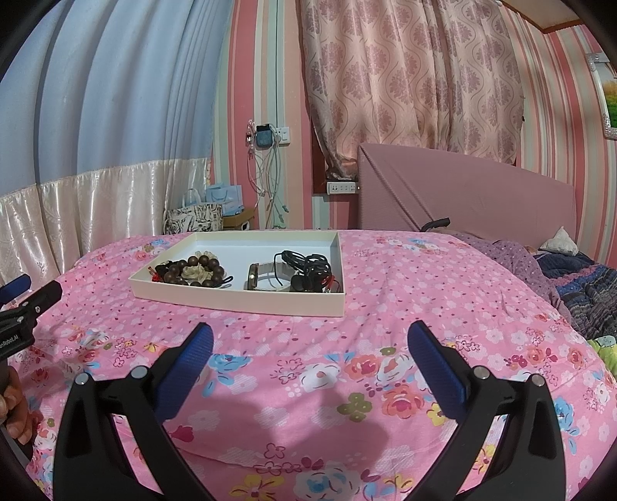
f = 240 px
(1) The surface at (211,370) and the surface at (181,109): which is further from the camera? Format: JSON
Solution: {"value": "surface at (181,109)"}
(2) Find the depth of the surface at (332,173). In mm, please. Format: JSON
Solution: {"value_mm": 1159}
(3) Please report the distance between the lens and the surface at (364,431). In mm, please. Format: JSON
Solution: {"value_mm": 134}
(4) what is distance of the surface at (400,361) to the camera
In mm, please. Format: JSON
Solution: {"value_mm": 199}
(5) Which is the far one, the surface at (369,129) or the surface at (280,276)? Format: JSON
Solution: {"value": "surface at (369,129)"}
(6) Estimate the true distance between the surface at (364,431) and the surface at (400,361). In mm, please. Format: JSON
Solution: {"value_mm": 85}
